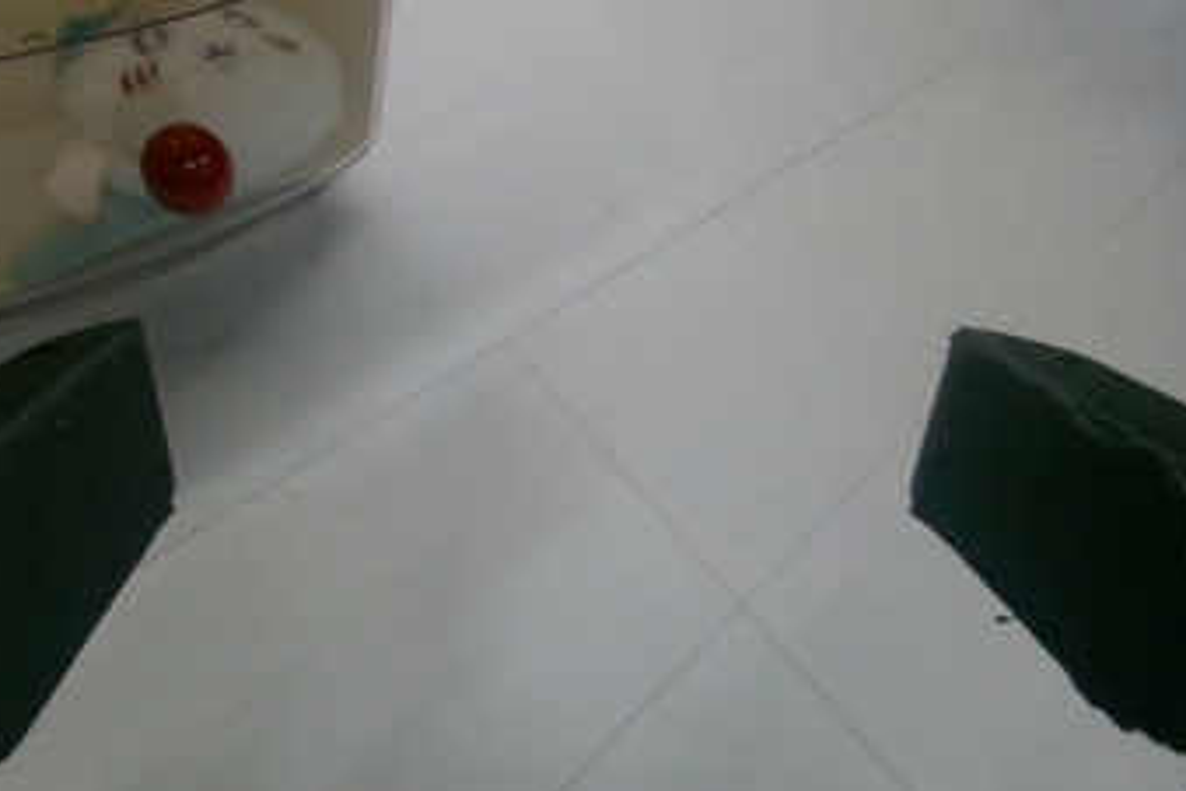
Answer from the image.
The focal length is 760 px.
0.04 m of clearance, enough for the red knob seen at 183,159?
yes
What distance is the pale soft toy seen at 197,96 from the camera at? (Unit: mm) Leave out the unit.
156
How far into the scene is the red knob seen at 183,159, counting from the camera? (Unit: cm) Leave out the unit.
14.3
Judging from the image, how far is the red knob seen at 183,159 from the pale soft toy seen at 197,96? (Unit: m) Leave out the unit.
0.023
